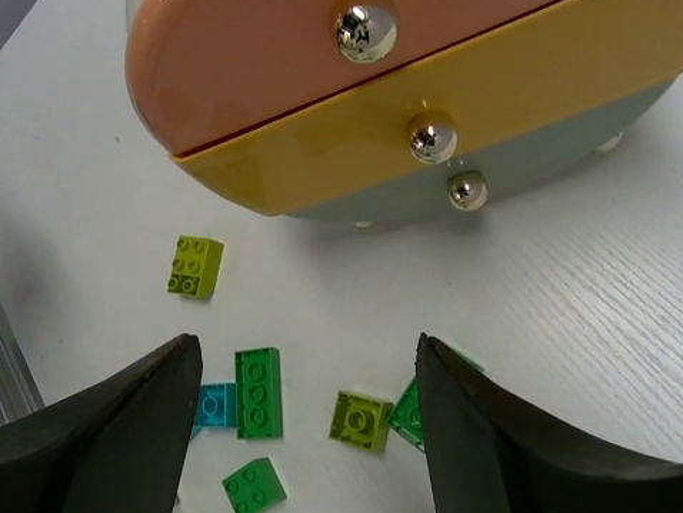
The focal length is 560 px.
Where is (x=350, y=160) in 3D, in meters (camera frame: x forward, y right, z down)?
(0.271, 0.004, -0.046)

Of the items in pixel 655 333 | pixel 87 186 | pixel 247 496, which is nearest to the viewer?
pixel 655 333

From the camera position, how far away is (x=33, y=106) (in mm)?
607

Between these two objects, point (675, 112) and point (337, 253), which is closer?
point (675, 112)

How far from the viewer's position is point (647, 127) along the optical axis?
33.8 cm

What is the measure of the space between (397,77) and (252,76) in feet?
0.183

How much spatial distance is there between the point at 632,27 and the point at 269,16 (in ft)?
0.444

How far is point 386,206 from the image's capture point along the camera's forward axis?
33.6 cm

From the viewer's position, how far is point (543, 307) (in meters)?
0.338

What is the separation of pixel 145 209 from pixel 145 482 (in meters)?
0.427

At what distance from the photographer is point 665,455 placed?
0.294m

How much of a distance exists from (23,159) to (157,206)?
21.4 centimetres

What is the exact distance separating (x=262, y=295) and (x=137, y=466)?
327 mm

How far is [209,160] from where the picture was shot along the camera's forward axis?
10.05 inches

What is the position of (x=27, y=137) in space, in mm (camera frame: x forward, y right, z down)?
(598, -337, -127)

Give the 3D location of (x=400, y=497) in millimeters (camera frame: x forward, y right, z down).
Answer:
(347, 38, 153)

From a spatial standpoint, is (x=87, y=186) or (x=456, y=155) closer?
(x=456, y=155)

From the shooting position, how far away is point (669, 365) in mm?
304

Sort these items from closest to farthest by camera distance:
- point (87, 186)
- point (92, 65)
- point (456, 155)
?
point (456, 155) < point (87, 186) < point (92, 65)

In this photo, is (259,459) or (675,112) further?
(259,459)

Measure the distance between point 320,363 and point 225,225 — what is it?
14.4cm

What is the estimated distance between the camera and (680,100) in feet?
1.097

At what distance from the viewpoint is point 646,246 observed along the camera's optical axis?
32.3 cm
